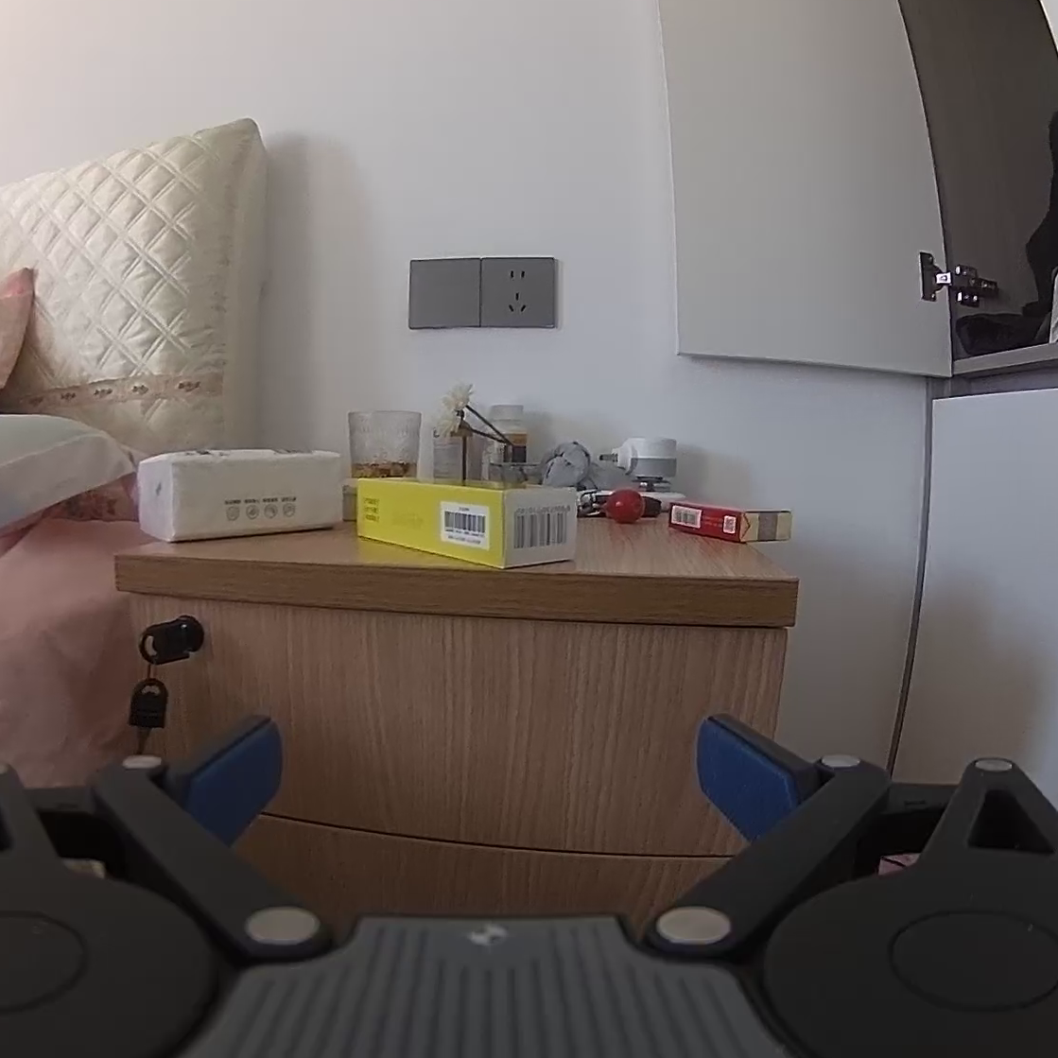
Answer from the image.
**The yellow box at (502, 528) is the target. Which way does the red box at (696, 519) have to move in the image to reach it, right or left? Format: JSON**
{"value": "left"}

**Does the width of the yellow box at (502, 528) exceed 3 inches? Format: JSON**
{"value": false}

